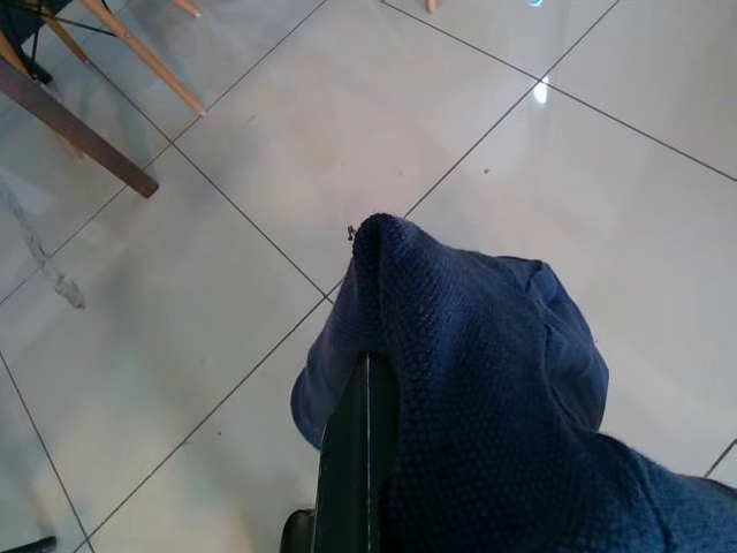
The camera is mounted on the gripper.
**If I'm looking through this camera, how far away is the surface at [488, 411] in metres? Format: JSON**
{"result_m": 0.071}

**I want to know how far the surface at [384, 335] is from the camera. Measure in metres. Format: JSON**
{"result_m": 0.085}

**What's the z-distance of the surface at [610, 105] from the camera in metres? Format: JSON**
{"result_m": 0.875}

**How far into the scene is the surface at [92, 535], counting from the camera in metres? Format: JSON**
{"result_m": 0.817}

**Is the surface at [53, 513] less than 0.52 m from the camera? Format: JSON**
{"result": false}

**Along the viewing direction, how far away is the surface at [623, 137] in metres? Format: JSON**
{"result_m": 0.847}

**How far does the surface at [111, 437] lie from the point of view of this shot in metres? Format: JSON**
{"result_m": 0.874}

